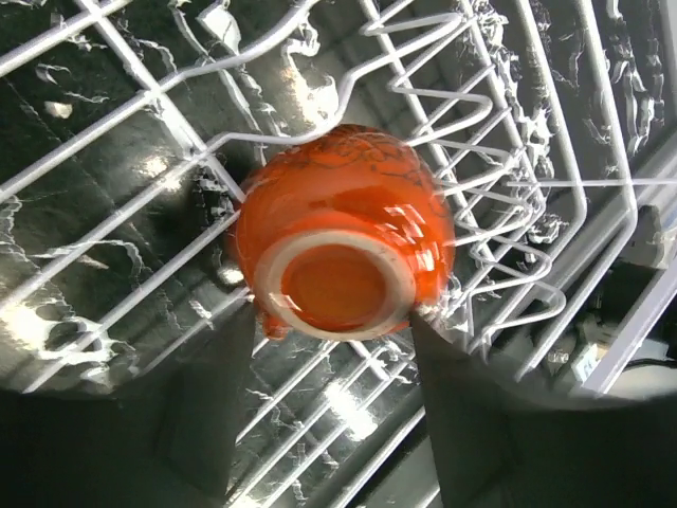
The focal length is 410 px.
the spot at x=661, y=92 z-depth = 39.2cm
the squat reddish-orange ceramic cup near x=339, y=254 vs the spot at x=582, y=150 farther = the spot at x=582, y=150
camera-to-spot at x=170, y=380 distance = 7.6cm
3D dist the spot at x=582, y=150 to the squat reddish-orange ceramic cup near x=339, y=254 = 31.5cm
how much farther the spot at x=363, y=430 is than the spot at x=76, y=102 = 11.6cm
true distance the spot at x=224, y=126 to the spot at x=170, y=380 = 15.1cm
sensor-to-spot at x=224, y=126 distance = 19.8cm
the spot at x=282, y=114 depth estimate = 21.1cm
